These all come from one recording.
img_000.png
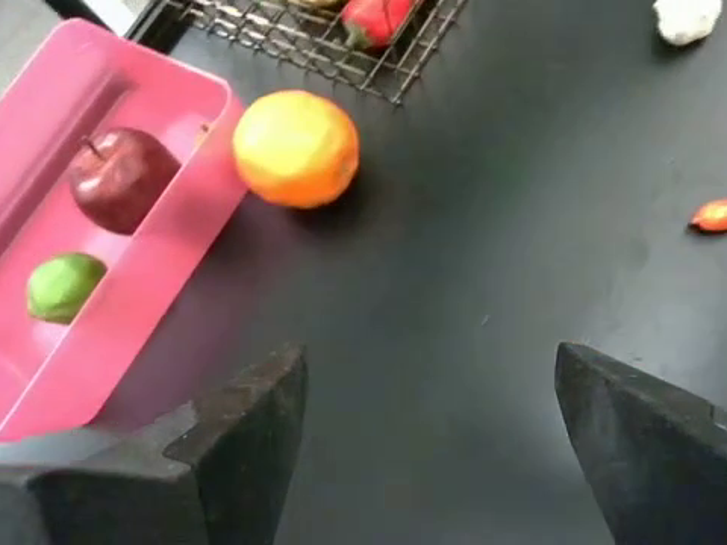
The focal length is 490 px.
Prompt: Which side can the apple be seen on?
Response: left

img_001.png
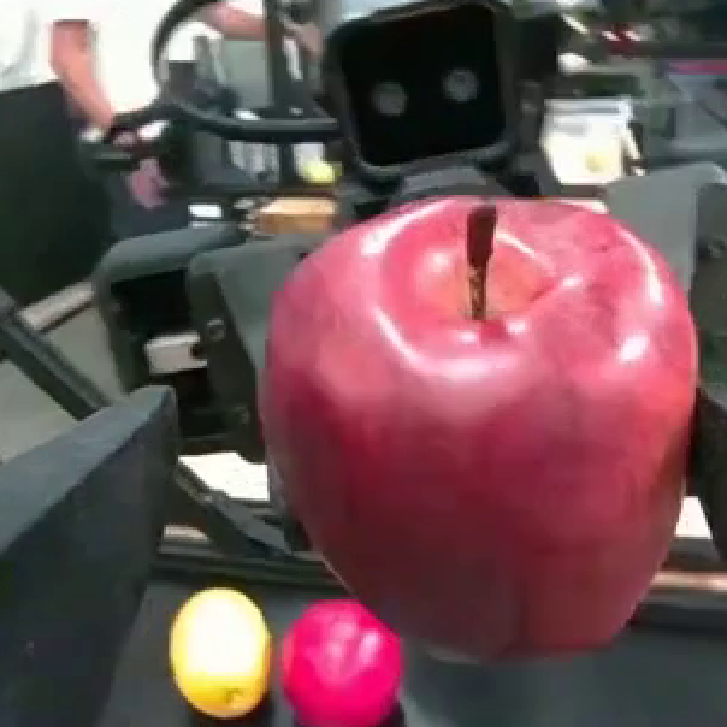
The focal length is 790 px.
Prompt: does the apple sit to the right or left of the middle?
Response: right

